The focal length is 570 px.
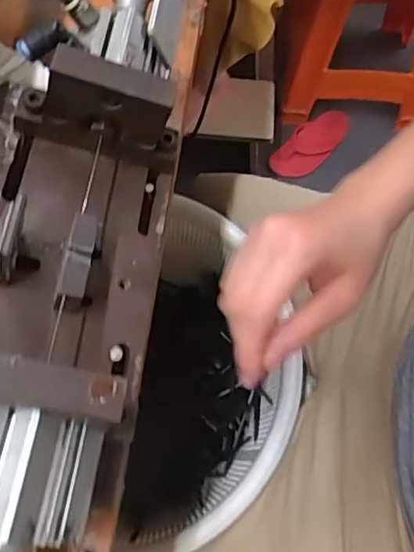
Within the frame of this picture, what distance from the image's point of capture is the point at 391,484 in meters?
0.44

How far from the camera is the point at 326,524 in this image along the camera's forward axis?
0.45m

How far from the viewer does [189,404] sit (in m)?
0.58

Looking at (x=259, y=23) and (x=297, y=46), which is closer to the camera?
(x=259, y=23)

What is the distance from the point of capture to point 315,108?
4.179 feet

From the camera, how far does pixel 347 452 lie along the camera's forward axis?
0.47 meters

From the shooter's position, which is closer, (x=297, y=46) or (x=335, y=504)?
(x=335, y=504)

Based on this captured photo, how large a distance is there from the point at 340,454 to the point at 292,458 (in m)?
0.04

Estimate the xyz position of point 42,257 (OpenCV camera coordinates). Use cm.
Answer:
(-9.8, -1.2, 34.1)

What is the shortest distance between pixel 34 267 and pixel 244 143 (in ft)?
2.69

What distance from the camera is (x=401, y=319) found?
1.604ft

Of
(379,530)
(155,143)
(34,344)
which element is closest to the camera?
(34,344)

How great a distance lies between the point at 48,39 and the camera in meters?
0.32

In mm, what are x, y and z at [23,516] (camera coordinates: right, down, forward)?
(-75, 98, 242)

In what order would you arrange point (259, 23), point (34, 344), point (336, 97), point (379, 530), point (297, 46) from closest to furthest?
point (34, 344)
point (379, 530)
point (259, 23)
point (297, 46)
point (336, 97)

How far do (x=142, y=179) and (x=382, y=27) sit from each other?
133.6cm

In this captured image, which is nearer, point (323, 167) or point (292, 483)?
point (292, 483)

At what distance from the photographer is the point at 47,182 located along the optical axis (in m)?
0.36

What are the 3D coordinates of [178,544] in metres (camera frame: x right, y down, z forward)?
(-0.023, 0.219, 0.482)

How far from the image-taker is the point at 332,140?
1255mm

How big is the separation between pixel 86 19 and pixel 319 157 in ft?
3.22

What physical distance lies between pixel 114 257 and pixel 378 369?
257mm

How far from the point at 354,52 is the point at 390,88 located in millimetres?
368
